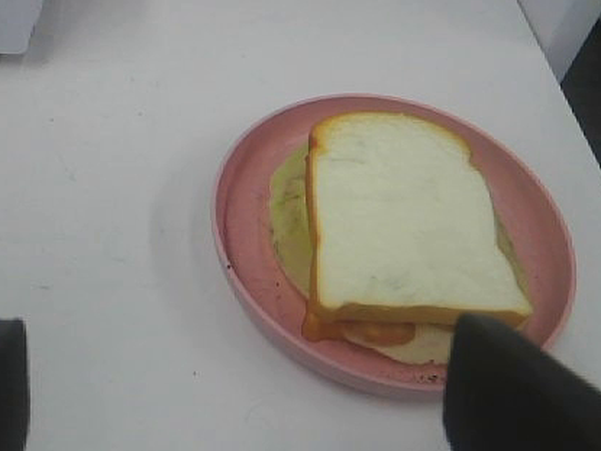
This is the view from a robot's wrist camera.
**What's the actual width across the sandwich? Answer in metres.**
0.121

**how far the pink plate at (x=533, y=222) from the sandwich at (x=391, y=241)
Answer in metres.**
0.115

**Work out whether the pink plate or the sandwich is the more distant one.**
pink plate

